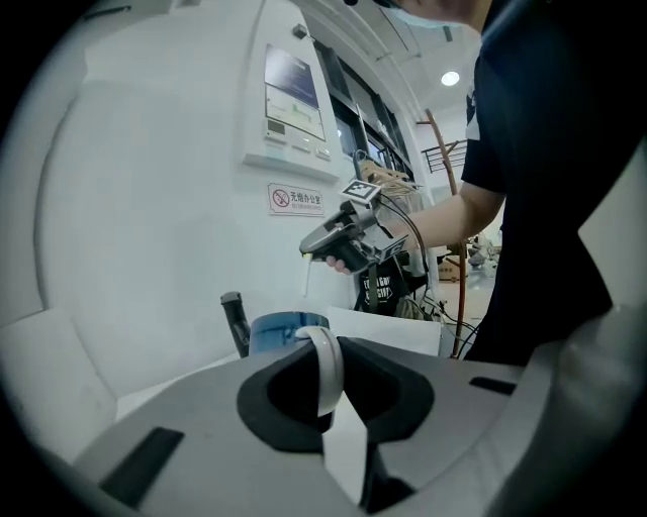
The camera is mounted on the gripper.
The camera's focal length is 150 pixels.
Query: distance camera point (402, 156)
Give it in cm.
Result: 271.6
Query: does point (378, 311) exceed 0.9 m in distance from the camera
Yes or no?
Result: no
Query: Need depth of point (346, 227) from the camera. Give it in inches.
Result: 10.3
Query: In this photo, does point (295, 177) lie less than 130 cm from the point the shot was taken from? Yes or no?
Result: yes
